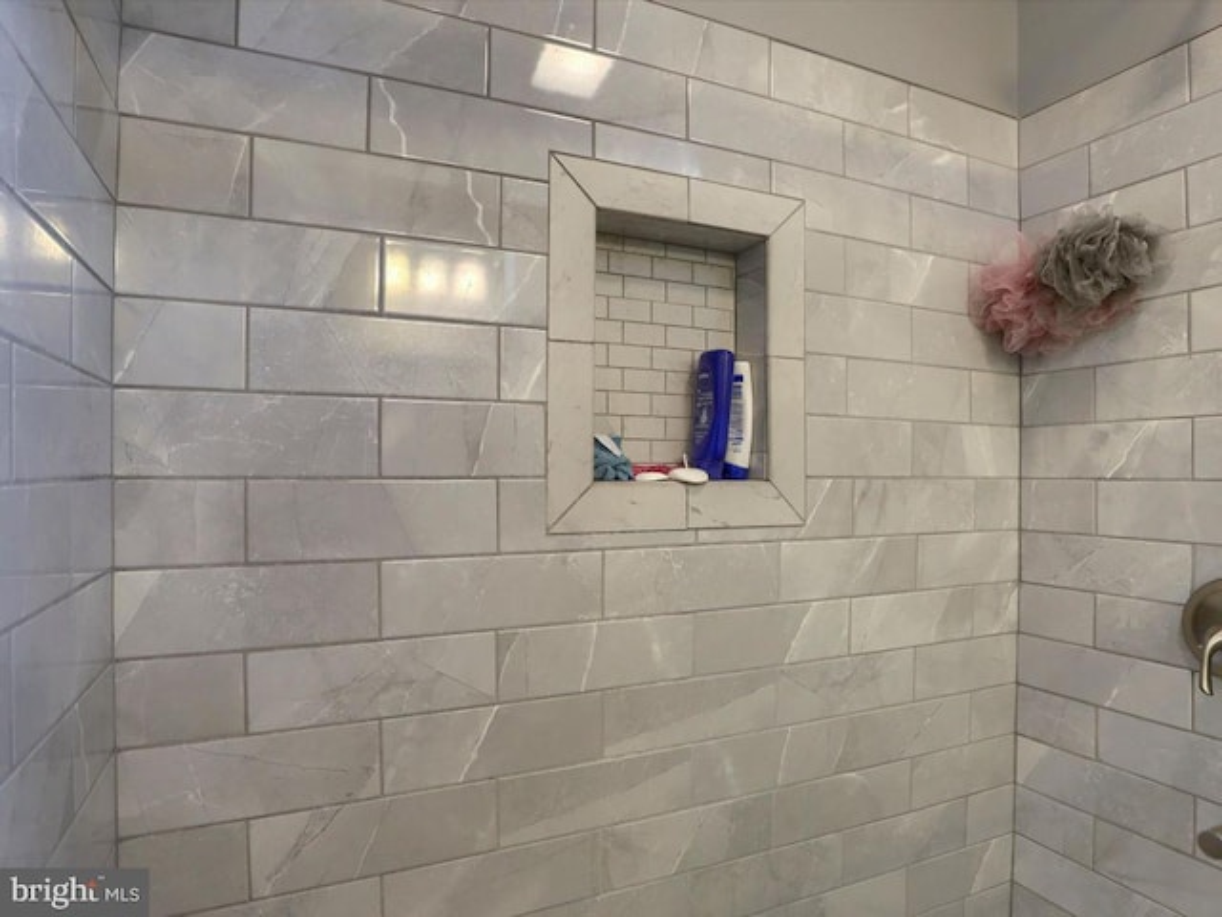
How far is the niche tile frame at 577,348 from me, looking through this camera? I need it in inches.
~40.7in
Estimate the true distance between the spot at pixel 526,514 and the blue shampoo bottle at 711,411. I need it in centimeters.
~34.1cm
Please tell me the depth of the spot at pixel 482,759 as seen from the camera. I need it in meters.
~0.990m
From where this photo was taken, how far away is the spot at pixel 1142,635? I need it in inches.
~47.0in
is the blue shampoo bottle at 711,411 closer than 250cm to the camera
yes
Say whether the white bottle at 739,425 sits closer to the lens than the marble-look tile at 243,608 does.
no
